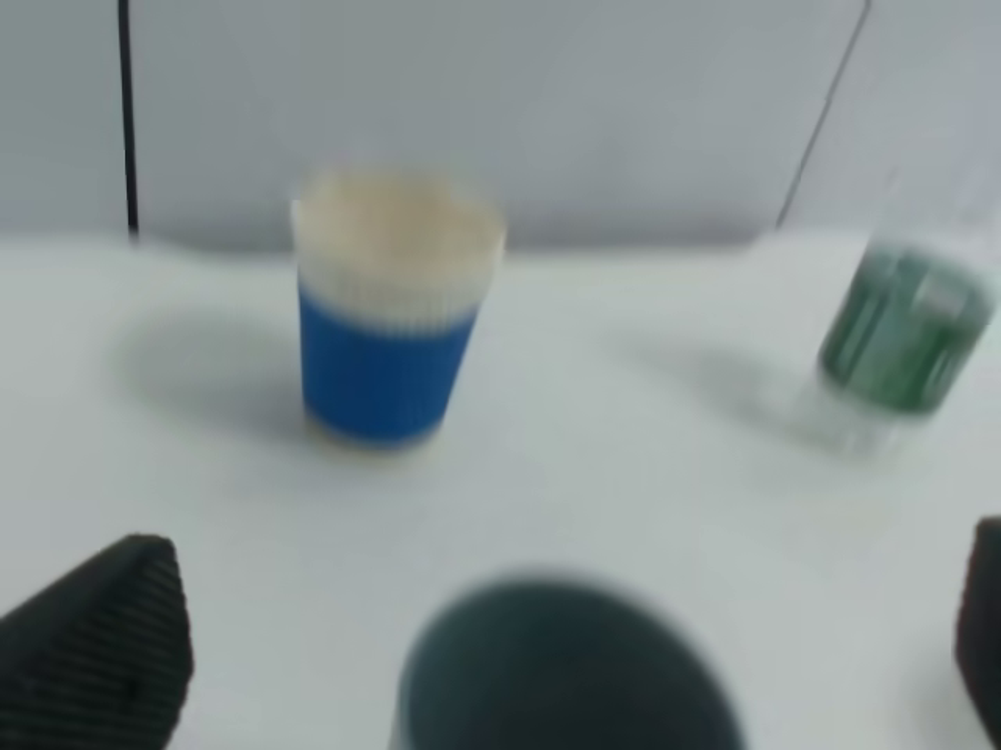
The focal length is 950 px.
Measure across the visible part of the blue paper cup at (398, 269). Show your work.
True size ≈ 11.8 cm
Edges: (398, 175), (398, 444)
Apparent size = 444 − 175 = 269 px
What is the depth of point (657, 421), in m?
0.450
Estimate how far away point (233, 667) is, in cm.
29.1
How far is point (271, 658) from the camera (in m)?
0.296
